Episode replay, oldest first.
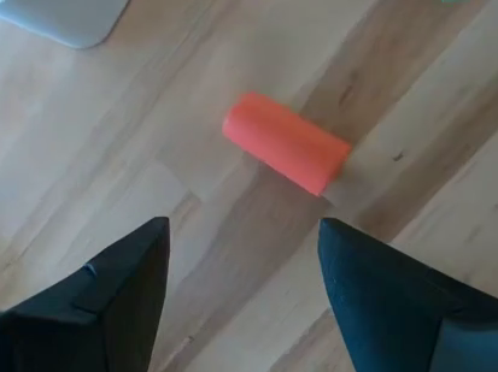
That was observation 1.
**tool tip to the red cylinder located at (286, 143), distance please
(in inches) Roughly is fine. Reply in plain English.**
The gap between the jaw tips and the red cylinder located at (286, 143) is about 4 in.

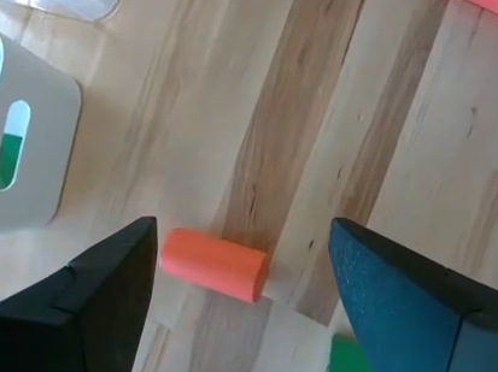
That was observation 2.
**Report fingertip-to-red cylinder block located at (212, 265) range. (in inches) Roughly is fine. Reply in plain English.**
The straight-line distance between the gripper tips and the red cylinder block located at (212, 265) is 5 in.

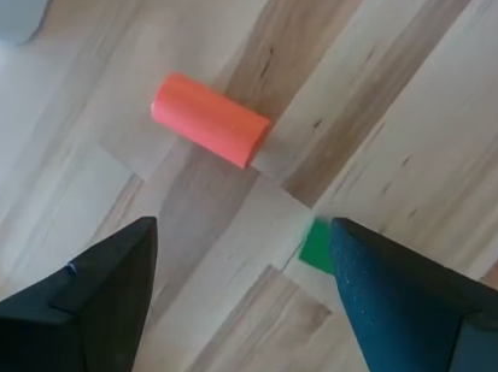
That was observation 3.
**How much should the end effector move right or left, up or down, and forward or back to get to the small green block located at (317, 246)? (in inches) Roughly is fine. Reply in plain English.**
Seen from the gripper's frame, the fingertips reach the small green block located at (317, 246) by moving 2 in to the right, 2 in down and 3 in forward.

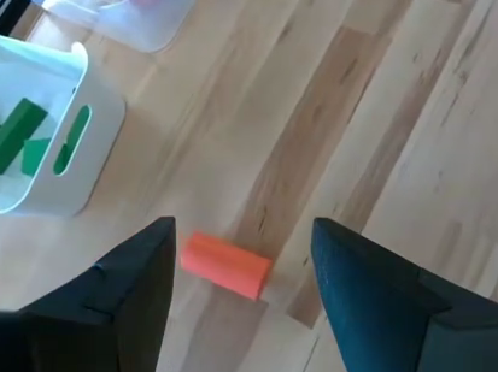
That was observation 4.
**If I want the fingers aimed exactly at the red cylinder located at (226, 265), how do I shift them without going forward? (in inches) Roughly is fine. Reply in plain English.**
To center the red cylinder located at (226, 265) on the tool axis, the gripper moves 0 in to the left and 4 in down.

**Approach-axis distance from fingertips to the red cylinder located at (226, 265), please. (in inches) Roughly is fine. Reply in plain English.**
The forward offset of the red cylinder located at (226, 265) from the gripper's fingertips along the tool axis is 6 in.

